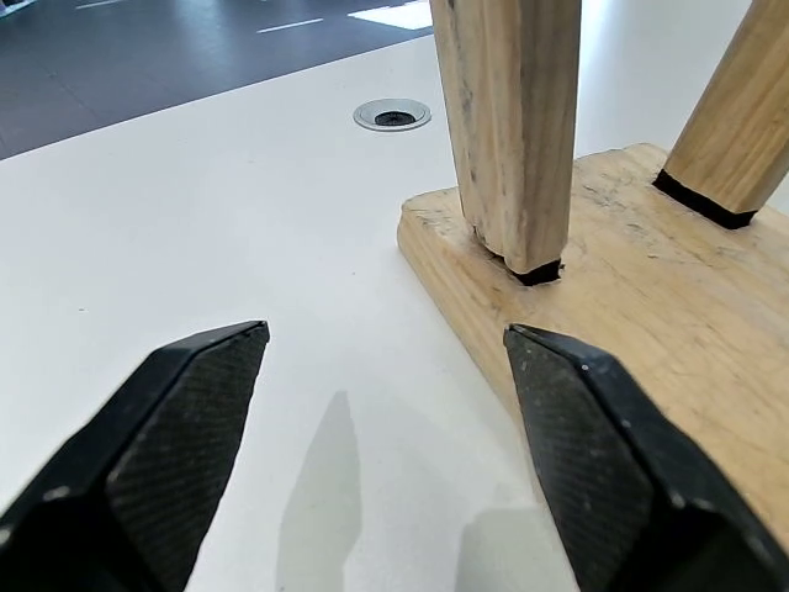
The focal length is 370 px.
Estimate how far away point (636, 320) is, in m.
0.116
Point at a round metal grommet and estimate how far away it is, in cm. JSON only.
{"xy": [385, 114], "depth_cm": 28.5}
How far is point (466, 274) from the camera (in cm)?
13.5
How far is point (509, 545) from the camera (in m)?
0.100
